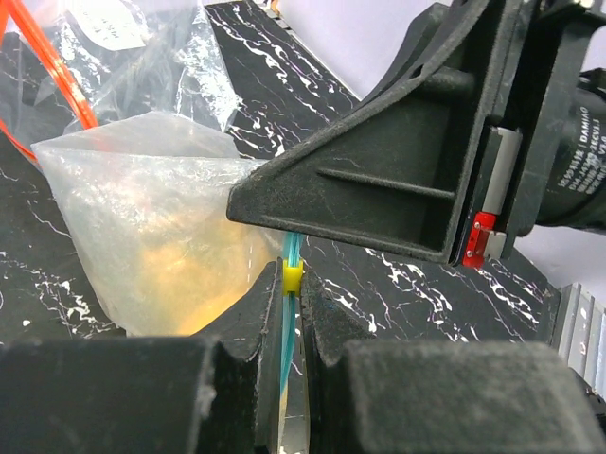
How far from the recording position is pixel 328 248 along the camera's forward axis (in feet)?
1.41

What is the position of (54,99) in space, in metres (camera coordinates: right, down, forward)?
(-0.248, -0.133, 0.376)

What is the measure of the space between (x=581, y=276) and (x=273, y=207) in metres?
0.69

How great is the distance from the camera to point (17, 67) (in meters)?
0.38

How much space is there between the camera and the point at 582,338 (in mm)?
558

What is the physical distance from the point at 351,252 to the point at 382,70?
0.38 metres

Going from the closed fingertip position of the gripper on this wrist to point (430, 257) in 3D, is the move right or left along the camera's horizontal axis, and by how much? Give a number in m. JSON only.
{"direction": "right", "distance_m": 0.048}

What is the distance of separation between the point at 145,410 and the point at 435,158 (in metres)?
0.13

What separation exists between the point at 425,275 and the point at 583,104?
1.201 feet

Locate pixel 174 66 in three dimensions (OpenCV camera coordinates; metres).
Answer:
(-0.135, -0.181, 0.409)

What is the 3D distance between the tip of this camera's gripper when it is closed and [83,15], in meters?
0.25

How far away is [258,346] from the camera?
73mm

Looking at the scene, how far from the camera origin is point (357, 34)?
2.139 feet

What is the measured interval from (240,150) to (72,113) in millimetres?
179

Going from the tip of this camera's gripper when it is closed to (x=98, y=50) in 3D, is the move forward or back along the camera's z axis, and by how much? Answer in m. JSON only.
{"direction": "forward", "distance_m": 0.114}

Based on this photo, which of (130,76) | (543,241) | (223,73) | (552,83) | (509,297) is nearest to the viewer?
(552,83)

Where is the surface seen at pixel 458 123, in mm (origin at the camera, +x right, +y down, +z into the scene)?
(56, -37, 128)

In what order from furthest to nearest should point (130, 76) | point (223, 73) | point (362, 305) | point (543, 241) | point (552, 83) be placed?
point (543, 241) > point (223, 73) > point (362, 305) > point (130, 76) > point (552, 83)

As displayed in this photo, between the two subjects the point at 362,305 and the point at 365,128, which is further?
the point at 362,305

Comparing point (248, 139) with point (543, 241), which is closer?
point (248, 139)

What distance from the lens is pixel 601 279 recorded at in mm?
604

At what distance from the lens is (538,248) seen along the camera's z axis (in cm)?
61.4

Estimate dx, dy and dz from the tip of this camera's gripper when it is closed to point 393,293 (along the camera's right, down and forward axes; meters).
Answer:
(0.116, 0.057, 0.289)

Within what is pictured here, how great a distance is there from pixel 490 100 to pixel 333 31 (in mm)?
643

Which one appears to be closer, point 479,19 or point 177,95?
point 479,19

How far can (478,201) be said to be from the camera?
0.410ft

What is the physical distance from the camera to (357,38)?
0.66 m
